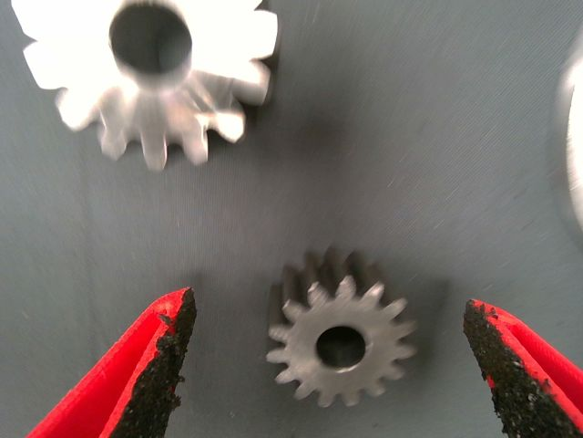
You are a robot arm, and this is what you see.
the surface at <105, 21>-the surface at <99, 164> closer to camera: the surface at <105, 21>
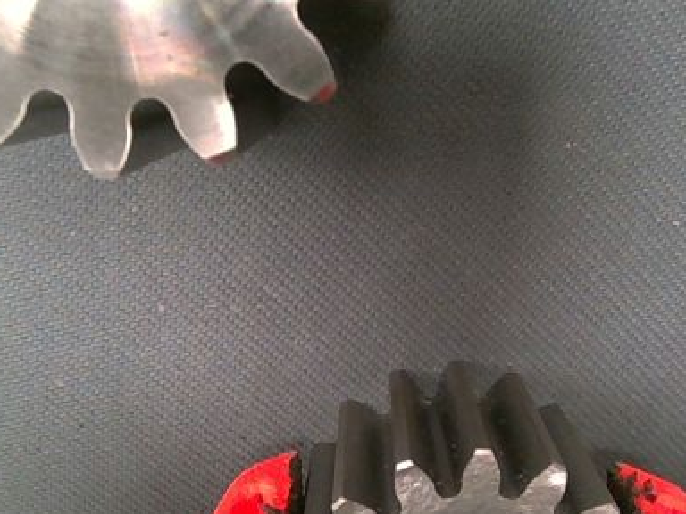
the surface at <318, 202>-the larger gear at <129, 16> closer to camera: the larger gear at <129, 16>
